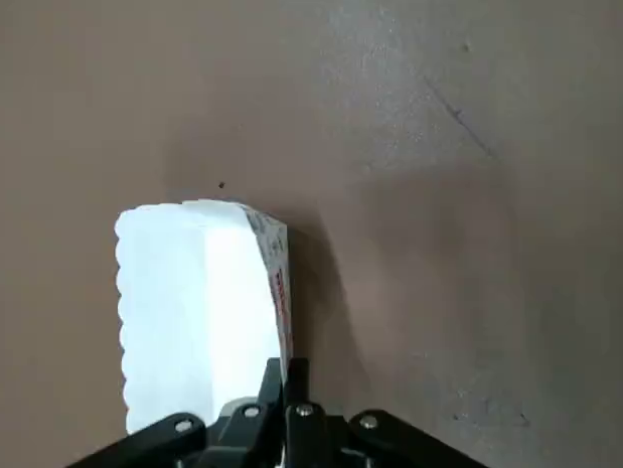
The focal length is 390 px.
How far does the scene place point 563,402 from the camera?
0.515 feet

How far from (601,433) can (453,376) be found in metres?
0.06

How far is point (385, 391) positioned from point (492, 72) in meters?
0.14

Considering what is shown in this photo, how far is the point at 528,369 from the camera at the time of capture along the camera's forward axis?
0.523 ft

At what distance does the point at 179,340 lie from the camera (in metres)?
0.19

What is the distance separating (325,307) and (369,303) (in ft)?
0.07

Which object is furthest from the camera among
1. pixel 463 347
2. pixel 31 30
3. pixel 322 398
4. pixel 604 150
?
pixel 31 30

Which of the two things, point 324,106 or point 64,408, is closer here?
point 324,106

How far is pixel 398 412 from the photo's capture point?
0.599 feet

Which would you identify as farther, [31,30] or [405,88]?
[31,30]

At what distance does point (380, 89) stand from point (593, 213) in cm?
9.3

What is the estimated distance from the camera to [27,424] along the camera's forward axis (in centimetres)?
28.6

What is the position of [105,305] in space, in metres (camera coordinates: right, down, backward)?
(-0.126, 0.044, -0.236)

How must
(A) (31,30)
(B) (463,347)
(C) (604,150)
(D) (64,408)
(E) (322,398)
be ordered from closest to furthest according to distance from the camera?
(C) (604,150) < (B) (463,347) < (E) (322,398) < (A) (31,30) < (D) (64,408)

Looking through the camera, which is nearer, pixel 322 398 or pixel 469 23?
pixel 469 23

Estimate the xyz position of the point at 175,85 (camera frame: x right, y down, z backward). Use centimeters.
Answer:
(-6.7, -7.3, -19.2)

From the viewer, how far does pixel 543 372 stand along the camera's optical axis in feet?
0.52

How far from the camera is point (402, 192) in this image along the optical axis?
0.16 meters

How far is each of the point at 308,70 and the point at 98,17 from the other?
120mm

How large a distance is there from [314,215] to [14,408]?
0.28 metres

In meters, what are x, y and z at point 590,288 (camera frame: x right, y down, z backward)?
(0.106, 0.021, -0.147)

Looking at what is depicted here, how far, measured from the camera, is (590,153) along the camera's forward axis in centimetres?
13.9

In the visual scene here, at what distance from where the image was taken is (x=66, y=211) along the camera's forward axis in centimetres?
23.3
